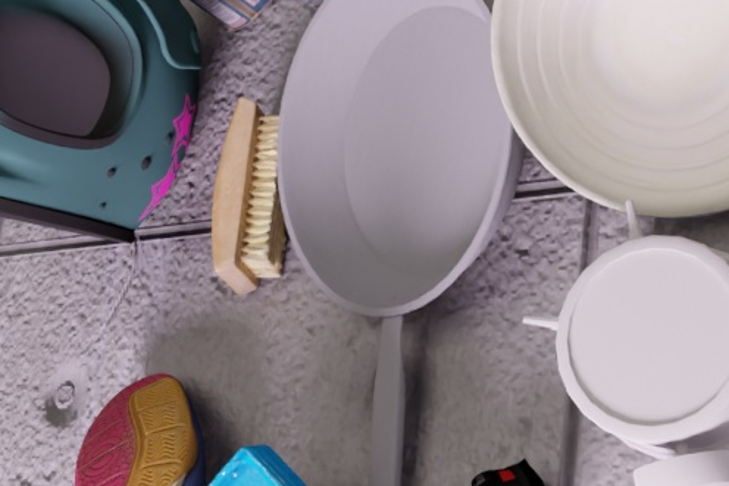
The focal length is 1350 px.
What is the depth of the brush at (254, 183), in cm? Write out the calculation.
Opposite edges: (246, 97), (246, 294)
Actual span across the view: about 12.3 cm
Span in pixels = 294 - 97 = 197 px
Distance from the camera = focal length * actual span / span in pixels = 1350 * 12.3 / 197 = 84.3 cm
